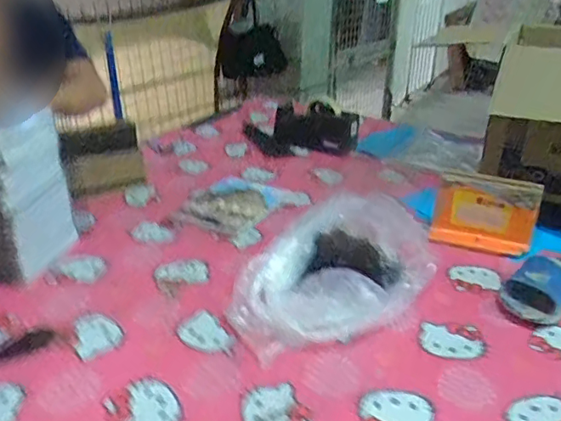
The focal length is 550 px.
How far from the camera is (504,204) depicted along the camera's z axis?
2.992ft

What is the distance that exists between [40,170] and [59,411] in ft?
1.38

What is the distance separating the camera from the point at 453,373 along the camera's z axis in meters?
0.65

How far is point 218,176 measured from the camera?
48.21 inches

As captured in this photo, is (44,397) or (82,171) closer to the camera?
(44,397)

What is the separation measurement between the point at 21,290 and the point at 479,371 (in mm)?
625

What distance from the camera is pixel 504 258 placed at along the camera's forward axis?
0.88 metres

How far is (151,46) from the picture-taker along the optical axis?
7.172ft

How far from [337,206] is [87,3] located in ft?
4.79

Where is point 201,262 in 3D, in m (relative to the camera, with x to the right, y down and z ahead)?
(-0.123, 0.082, 0.856)

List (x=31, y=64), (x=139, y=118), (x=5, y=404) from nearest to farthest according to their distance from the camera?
(x=5, y=404)
(x=31, y=64)
(x=139, y=118)

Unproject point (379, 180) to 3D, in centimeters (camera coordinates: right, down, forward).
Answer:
(22.2, -6.8, 122.3)

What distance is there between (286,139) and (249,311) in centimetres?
77.0

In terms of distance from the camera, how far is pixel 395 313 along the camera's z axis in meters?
0.74

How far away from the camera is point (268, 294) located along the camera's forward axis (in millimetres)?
721

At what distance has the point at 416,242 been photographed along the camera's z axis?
89.1cm

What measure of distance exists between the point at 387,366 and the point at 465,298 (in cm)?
21.0

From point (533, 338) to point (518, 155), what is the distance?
437 mm

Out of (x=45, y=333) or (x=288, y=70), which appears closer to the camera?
(x=45, y=333)

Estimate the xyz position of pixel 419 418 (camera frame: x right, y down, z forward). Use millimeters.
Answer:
(149, 223, 584)

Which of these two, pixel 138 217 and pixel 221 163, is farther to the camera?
pixel 221 163

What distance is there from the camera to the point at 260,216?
98.6cm

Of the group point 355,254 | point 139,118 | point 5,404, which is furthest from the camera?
point 139,118
